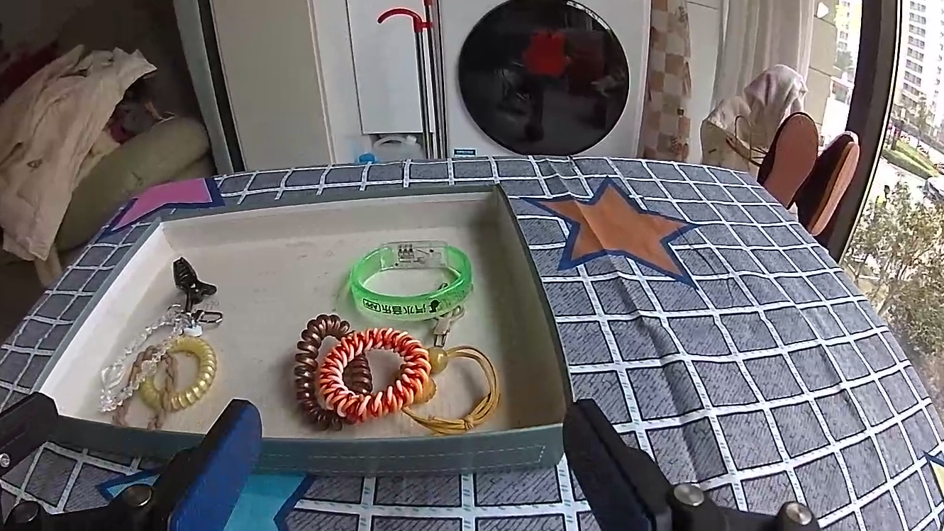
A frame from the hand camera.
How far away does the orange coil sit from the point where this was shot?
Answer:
18.7 cm
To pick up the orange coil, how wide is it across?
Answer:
5.4 cm
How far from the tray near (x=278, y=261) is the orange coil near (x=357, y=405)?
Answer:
16.8 cm
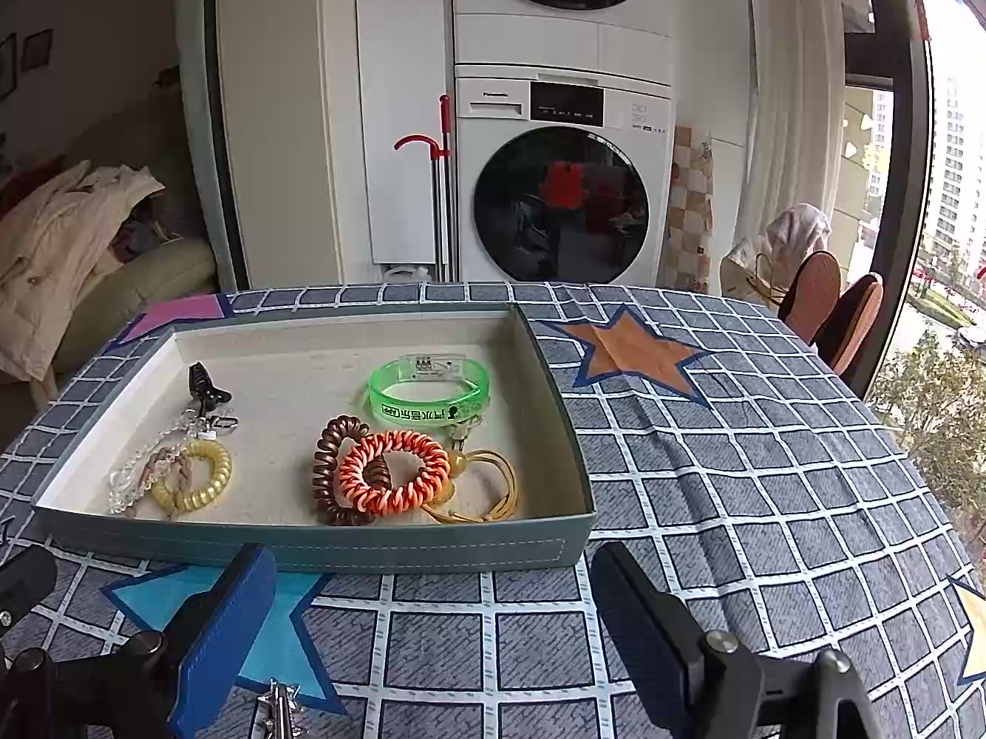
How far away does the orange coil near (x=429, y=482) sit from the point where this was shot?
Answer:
20.8 cm
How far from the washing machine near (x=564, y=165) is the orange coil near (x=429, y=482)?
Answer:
116.1 cm
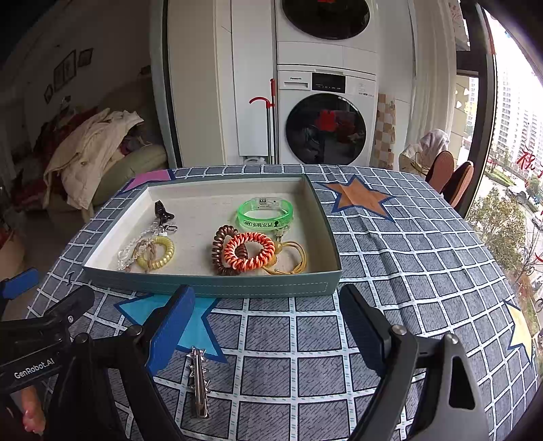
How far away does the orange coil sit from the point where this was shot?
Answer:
20.3 cm
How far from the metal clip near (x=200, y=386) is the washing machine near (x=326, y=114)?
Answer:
129.4 cm
